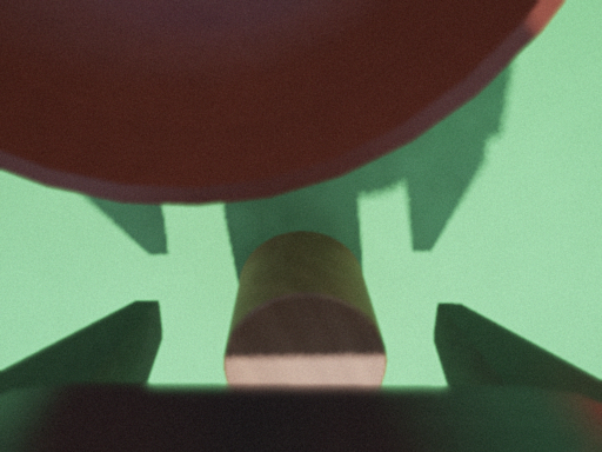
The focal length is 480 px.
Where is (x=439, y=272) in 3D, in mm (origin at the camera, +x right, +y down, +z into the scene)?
(37, 12, 128)

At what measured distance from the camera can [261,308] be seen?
0.304 feet

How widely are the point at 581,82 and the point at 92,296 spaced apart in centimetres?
13.2

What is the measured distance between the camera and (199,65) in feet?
0.312

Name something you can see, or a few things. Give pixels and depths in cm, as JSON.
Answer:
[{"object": "cylinder", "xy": [303, 317], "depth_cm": 9.4}]

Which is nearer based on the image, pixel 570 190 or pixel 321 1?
pixel 321 1

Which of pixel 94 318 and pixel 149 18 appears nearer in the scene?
pixel 149 18

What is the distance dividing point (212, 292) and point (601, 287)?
105mm

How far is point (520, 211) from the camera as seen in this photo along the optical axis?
0.122 m

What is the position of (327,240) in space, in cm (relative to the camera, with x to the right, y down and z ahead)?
(0.7, 0.4, 11.9)

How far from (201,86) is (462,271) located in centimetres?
8.1

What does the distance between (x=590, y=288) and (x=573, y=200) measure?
0.089 feet

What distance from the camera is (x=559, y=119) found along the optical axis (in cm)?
11.4

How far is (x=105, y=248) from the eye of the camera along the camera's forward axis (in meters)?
0.123

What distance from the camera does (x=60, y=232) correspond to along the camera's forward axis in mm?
122

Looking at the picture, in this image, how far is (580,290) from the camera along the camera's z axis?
0.429 feet

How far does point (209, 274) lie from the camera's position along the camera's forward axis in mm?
127
